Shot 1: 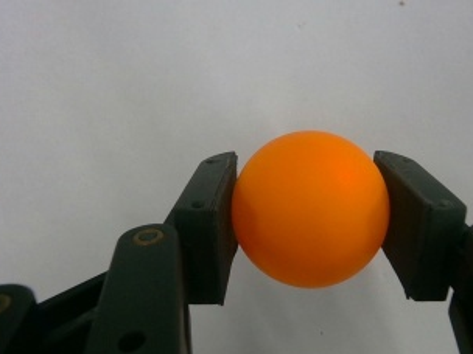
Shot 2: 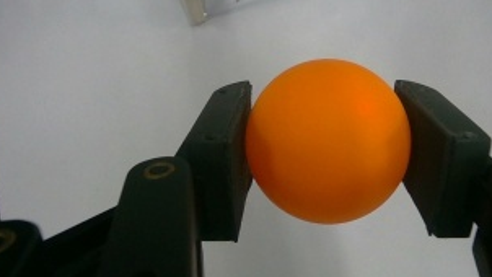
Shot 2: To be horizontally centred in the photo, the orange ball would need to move left.
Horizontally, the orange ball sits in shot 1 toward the right.
